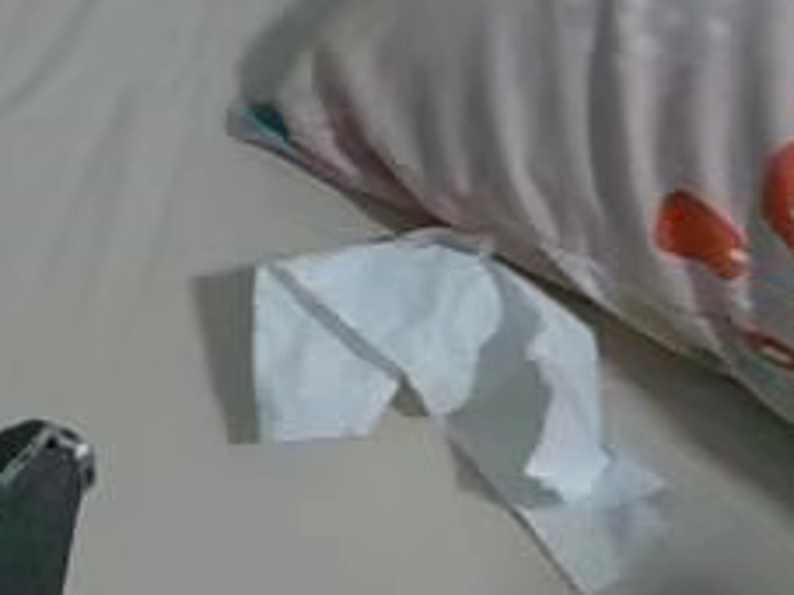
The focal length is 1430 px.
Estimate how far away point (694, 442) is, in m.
0.433
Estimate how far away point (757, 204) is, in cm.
38.5
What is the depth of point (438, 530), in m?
0.408
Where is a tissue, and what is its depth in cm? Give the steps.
Position in the image: (452, 369)
Endpoints: (252, 290), (661, 480)
Size in pixels = sqrt((661 - 252)^2 + (480 - 290)^2) = 451 px
True size: about 13.3 cm
Depth = focal length * true size / size in pixels = 1430 * 13.3 / 451 = 42.2 cm
